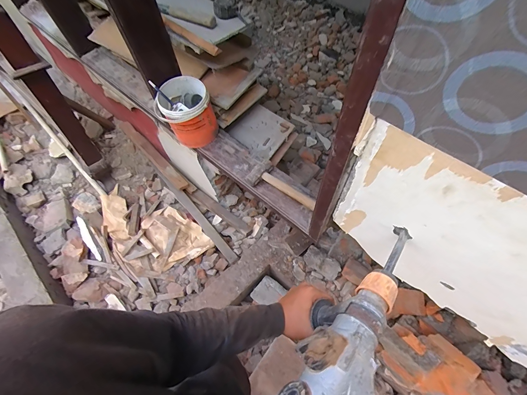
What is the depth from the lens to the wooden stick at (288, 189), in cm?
88.3
